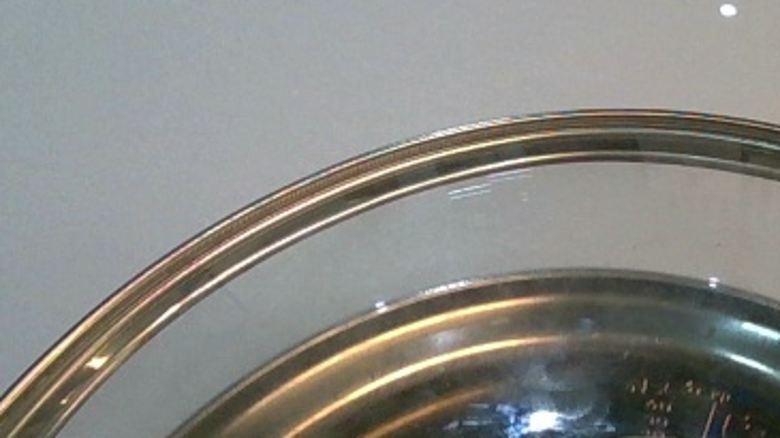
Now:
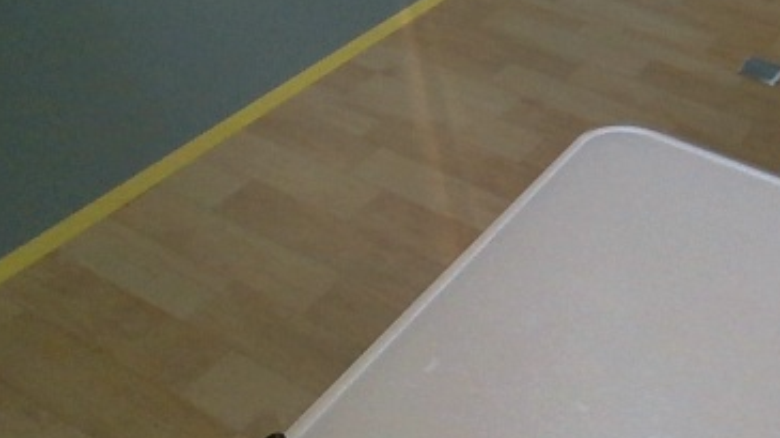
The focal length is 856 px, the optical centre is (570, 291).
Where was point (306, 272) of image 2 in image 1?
out of view
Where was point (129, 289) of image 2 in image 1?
out of view
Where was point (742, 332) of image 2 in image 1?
[123, 40]
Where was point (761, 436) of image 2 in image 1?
[120, 137]
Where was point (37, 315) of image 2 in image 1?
out of view
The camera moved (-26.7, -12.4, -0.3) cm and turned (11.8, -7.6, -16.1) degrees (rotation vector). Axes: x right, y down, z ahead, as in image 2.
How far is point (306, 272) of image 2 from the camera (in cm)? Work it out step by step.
In image 1: out of view, so can't triangulate
Depth ≈ 163.5 cm
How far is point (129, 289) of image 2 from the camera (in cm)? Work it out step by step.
In image 1: out of view, so can't triangulate
Depth ≈ 155.3 cm
